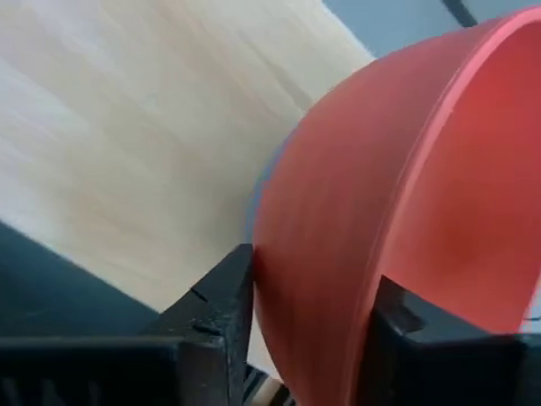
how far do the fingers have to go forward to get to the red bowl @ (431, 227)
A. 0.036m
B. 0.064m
B. 0.064m
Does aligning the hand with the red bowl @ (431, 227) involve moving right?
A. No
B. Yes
B. Yes
